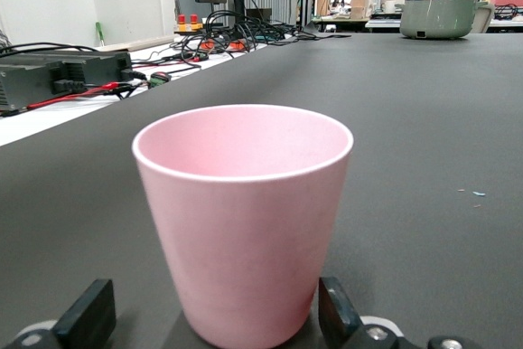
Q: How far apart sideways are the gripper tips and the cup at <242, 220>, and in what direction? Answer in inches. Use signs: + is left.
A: -0.4
